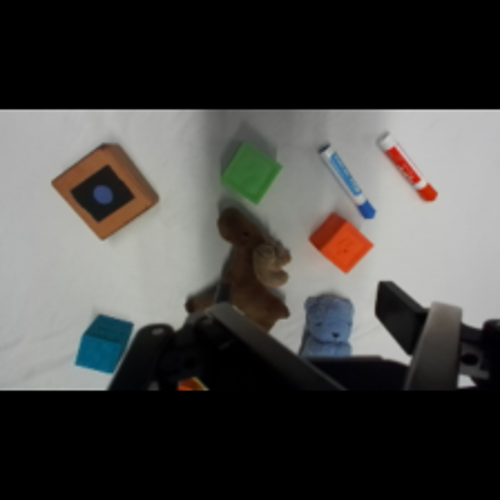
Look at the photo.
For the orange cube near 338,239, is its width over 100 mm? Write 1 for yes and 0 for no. 0
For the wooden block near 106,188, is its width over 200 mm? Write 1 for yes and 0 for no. 0
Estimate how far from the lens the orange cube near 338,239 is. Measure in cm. I'd estimate 36.5 cm.
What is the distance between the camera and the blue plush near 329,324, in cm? It's about 40.4 cm away.
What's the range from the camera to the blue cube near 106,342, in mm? About 388 mm from the camera.
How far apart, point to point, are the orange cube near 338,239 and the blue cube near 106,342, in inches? Somewhere around 14.1 in.
